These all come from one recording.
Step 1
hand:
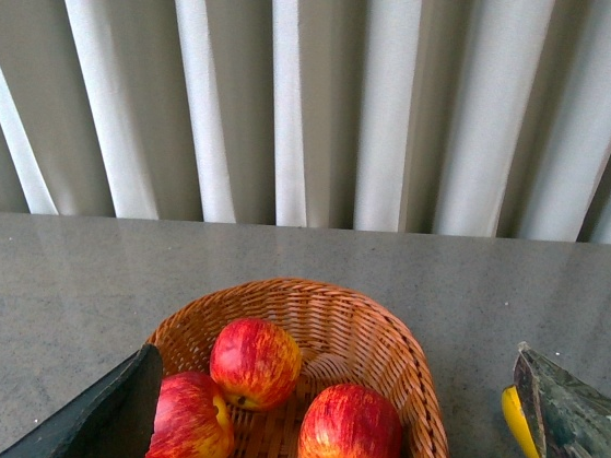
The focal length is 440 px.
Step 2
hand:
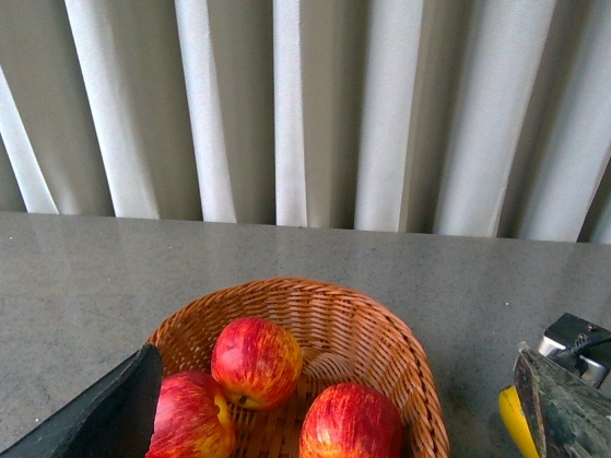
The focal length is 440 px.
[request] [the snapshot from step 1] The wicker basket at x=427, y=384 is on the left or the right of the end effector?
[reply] right
